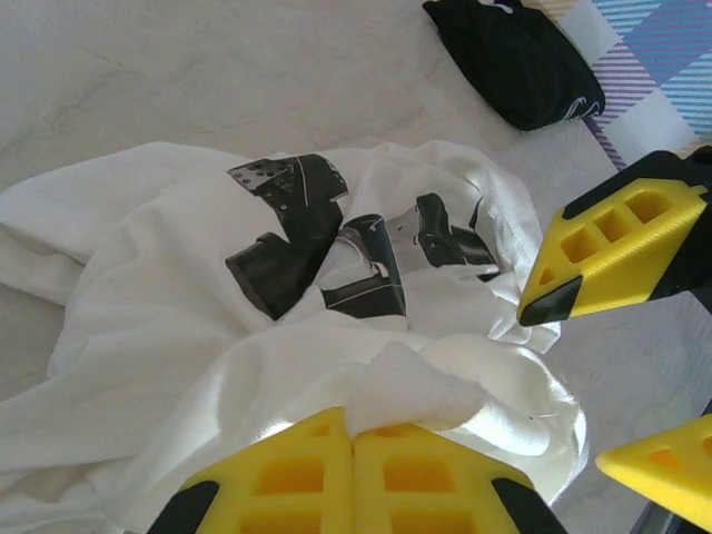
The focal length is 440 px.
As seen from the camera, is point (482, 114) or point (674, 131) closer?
point (482, 114)

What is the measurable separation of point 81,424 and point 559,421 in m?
0.169

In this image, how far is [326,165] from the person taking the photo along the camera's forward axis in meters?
0.257

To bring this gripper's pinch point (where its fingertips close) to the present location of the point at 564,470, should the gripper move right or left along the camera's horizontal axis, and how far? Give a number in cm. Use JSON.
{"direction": "right", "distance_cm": 6.4}

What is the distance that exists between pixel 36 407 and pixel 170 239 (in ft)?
0.270

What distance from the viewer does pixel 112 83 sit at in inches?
10.83

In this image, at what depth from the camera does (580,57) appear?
627 millimetres

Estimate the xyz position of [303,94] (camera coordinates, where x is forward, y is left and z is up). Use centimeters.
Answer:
(35.6, 3.8, 14.2)

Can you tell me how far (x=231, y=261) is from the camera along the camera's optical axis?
0.200m

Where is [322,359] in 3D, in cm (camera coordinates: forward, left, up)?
(14.7, 0.9, -3.1)

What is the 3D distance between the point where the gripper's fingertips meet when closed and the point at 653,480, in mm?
82

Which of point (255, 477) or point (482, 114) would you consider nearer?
point (255, 477)

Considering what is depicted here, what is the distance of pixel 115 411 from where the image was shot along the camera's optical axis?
0.170 metres

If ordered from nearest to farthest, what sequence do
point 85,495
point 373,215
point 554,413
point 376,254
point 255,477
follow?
point 255,477, point 554,413, point 85,495, point 376,254, point 373,215

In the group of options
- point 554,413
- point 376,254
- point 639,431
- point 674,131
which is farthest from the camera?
point 674,131

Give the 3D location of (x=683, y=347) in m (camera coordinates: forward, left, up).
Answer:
(0.470, -0.364, -0.086)

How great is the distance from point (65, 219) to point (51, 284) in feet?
0.102

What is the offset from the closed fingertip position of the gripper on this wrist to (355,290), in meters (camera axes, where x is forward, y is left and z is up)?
(0.102, -0.002, 0.025)

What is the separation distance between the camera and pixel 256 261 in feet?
0.682

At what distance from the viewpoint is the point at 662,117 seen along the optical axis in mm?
604

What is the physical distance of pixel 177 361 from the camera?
17.9cm

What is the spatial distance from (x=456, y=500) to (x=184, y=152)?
25.4cm

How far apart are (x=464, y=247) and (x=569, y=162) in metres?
0.278

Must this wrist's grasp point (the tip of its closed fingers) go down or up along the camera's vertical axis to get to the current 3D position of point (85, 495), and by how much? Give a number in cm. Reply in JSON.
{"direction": "down", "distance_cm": 5.2}

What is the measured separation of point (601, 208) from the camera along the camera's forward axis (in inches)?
5.71

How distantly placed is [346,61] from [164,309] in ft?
1.018

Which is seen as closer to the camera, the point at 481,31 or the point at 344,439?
the point at 344,439
